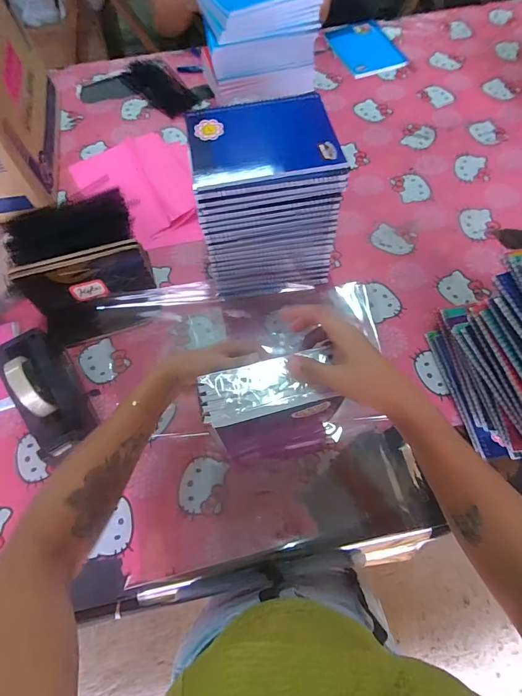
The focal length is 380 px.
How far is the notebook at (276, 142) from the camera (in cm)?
51.7
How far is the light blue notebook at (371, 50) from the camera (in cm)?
100.0
